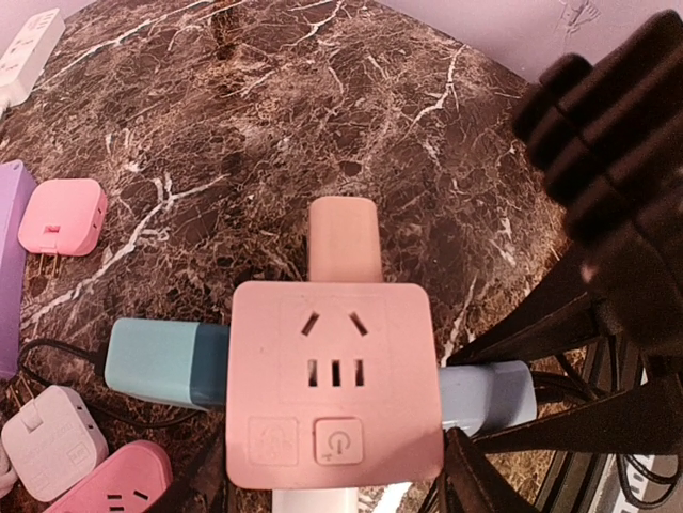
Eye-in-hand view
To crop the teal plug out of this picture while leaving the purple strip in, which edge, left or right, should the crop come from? right
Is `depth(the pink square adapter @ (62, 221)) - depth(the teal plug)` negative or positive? positive
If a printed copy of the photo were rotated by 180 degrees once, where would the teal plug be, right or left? right
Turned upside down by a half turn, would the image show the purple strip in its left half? no
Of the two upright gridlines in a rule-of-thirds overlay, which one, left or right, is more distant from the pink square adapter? right
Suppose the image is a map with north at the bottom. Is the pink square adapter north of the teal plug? no
